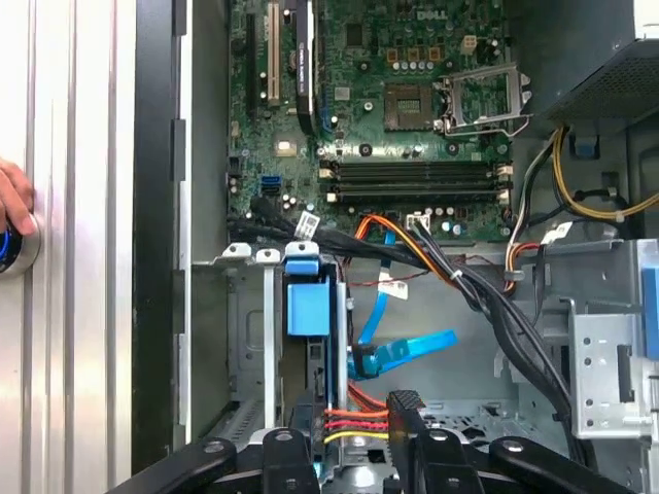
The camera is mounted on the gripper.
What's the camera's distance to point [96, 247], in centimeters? Approx. 37.9 cm
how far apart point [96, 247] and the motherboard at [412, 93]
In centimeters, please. Approx. 32.1 cm
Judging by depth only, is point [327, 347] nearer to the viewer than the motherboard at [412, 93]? Yep
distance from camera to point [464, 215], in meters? Approx. 0.344 m
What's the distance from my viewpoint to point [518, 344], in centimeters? Approx. 24.5 cm
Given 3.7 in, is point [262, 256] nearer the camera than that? Nope
